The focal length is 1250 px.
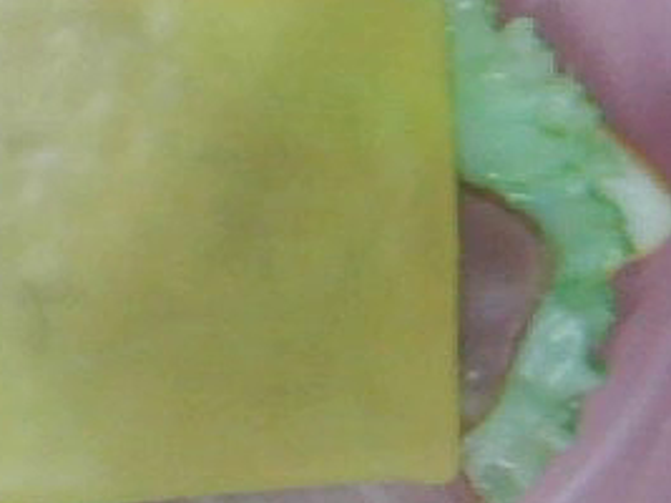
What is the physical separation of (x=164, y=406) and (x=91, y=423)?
1.1 centimetres

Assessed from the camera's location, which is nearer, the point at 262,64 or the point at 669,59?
the point at 262,64

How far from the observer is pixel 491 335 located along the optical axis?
0.186 m

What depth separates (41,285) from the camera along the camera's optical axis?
0.176 meters

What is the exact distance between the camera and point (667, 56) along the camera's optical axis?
19.9 centimetres

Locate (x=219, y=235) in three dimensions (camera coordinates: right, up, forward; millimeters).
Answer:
(-16, 2, 174)

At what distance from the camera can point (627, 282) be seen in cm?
20.6

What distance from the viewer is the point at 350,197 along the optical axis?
0.173m

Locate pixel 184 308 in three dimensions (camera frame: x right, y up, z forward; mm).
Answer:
(-21, -8, 176)

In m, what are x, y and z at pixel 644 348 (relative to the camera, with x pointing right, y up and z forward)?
(0.052, -0.016, 0.211)

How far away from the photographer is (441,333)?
7.12 inches

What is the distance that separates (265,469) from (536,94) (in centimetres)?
6.8

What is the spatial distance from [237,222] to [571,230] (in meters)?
0.051

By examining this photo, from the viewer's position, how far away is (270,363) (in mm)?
179

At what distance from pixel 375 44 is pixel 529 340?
5.3 cm

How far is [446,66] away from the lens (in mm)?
173

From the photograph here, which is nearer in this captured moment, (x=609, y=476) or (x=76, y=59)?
(x=76, y=59)

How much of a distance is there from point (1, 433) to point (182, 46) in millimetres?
61

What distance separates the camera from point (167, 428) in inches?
7.20

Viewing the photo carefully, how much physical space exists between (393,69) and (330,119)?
11 millimetres

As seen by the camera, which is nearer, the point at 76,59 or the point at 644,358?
the point at 76,59
